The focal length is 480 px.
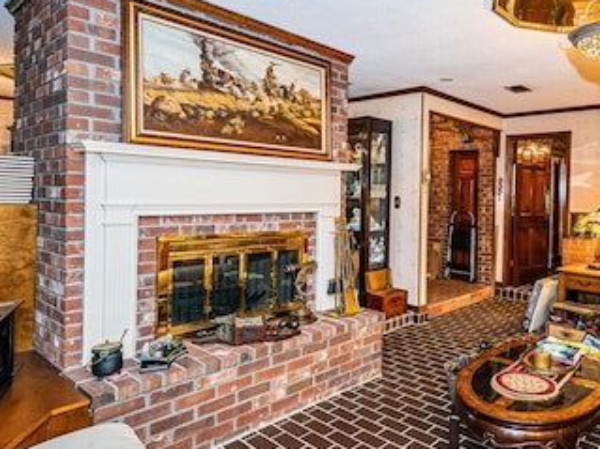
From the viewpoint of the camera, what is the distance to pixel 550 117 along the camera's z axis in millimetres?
5771

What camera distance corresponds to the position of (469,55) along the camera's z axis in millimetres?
3722

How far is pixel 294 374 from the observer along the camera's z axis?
10.5ft

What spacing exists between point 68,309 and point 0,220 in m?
0.73

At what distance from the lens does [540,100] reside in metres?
5.20

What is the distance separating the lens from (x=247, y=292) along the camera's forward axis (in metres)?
3.57

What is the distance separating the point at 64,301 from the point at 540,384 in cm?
254

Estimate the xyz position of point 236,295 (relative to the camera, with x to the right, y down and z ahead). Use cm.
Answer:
(-39, 51, 354)

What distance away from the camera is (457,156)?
22.5ft

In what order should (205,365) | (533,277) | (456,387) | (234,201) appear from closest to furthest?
(456,387) → (205,365) → (234,201) → (533,277)

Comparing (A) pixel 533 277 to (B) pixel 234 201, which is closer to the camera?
(B) pixel 234 201

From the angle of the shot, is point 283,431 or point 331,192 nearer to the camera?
point 283,431

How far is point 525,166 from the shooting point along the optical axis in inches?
244

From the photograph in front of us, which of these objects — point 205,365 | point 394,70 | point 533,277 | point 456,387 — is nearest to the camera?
point 456,387

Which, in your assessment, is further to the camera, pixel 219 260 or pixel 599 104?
pixel 599 104

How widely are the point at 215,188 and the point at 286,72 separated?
1014mm

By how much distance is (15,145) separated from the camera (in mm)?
3657

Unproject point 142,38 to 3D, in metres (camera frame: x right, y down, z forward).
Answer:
(-0.81, -1.03, 3.02)

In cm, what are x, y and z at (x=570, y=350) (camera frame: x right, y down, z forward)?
(163, 76, 255)

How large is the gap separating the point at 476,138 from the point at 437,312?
9.13ft

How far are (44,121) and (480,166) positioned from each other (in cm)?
520

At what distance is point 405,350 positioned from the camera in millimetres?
4266

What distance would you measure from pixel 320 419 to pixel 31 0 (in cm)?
303
